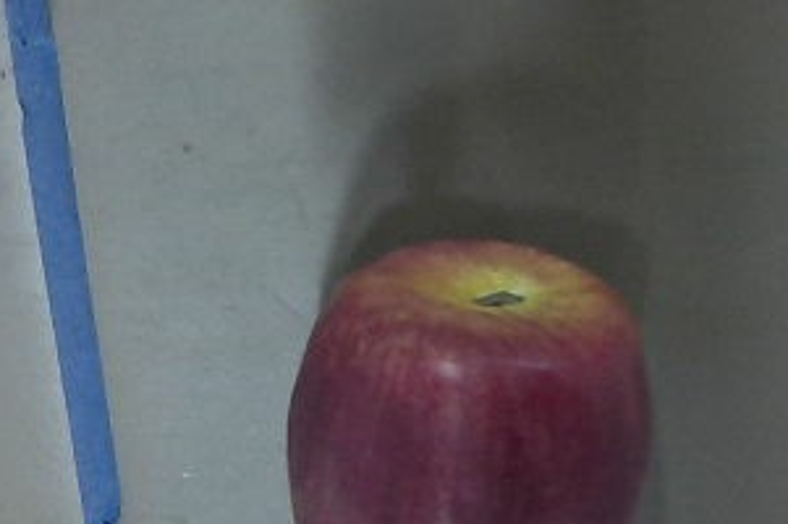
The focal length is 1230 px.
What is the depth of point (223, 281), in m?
0.289
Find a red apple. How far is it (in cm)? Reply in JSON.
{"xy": [469, 396], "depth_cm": 22.7}
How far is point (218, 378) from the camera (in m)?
0.297
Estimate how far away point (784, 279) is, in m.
0.295
